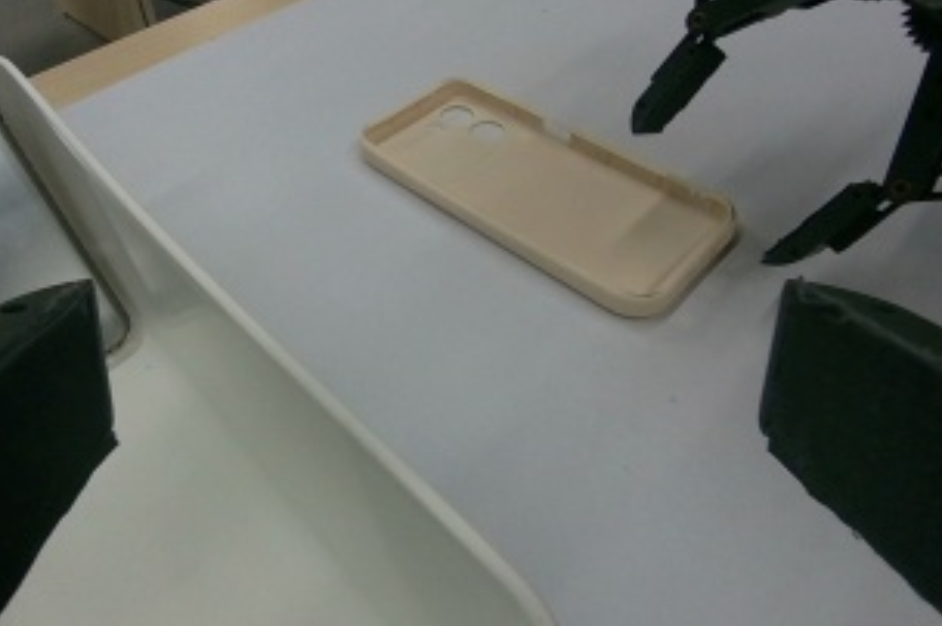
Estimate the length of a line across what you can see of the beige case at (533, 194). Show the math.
True size ≈ 17.5 cm
Edge pixels: (375, 121), (704, 273)
Apparent size = sqrt((704 - 375)^2 + (273 - 121)^2) = 362 px
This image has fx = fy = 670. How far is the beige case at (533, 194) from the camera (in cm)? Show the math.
Distance from the camera = focal length * true size / apparent size = 670 * 17.5 / 362 = 32.4 cm
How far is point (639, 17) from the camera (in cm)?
43.8
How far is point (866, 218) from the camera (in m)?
0.22
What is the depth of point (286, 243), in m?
0.30
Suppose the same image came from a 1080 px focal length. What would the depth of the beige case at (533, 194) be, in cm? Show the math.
Distance from the camera = focal length * true size / apparent size = 1080 * 17.5 / 362 = 52.2 cm
